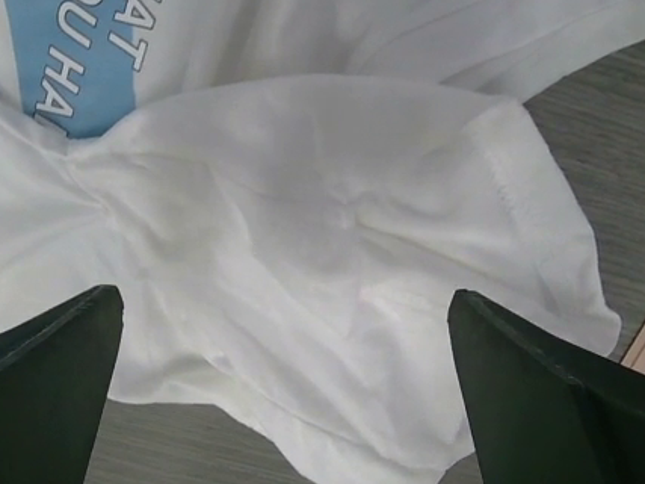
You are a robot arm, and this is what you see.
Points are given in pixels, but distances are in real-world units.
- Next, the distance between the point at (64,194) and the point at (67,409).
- 4.2 inches
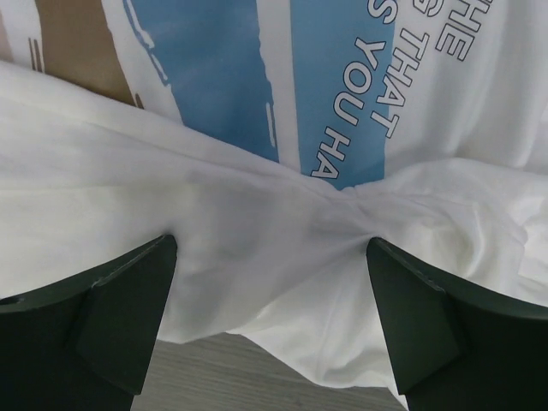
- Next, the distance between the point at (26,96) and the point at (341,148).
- 4.9 inches
